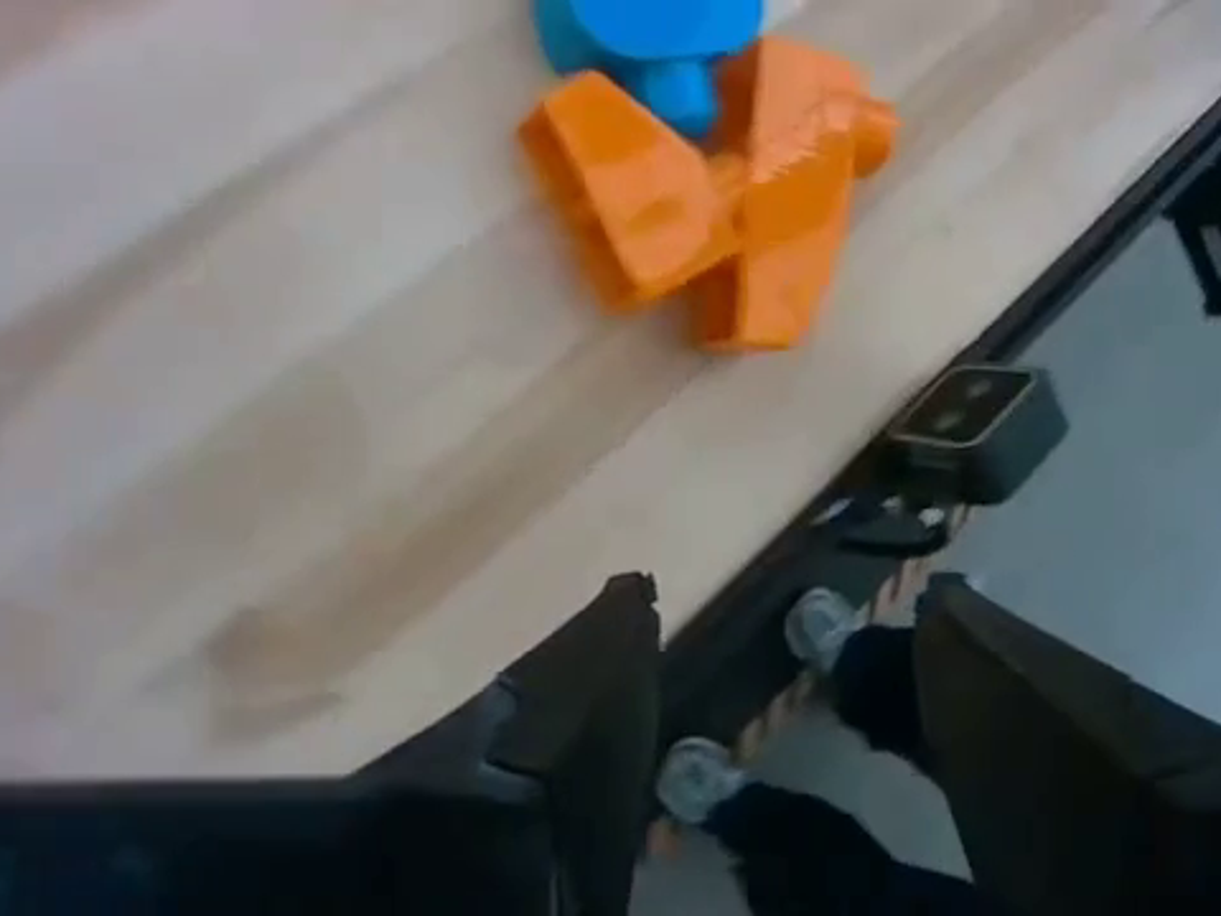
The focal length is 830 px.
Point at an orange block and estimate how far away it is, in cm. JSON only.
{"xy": [721, 227], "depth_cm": 24.8}
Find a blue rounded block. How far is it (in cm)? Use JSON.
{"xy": [660, 41], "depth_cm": 23.3}
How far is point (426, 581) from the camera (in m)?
0.244
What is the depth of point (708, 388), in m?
0.281
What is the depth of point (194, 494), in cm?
21.6
